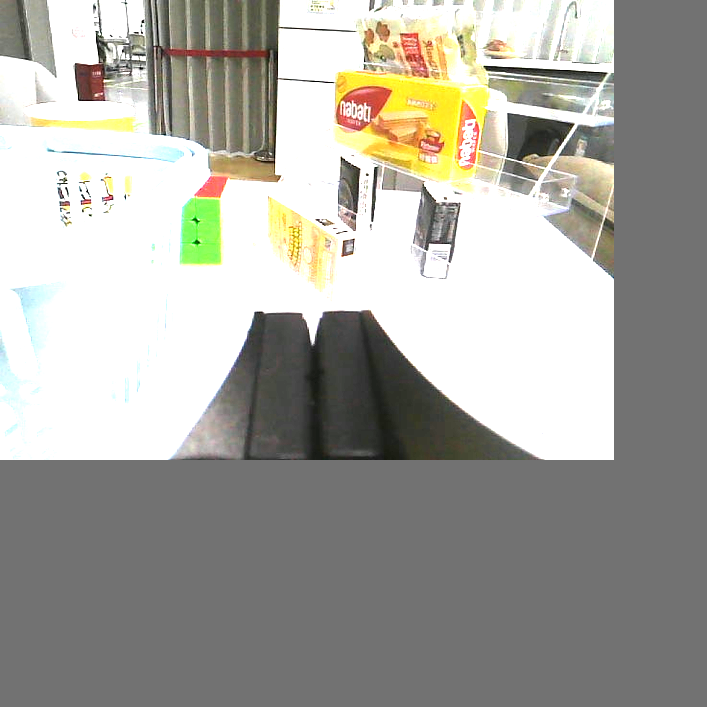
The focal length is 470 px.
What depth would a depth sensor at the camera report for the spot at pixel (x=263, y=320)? 10.8 centimetres
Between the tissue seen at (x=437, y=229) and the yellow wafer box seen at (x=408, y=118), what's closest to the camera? The tissue
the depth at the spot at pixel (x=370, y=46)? 56.9 centimetres
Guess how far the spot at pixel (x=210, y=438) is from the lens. 7.2 centimetres
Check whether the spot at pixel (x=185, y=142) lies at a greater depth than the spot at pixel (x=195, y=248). No
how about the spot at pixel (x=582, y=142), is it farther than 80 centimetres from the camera No
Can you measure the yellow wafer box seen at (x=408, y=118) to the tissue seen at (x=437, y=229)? 13.9 centimetres
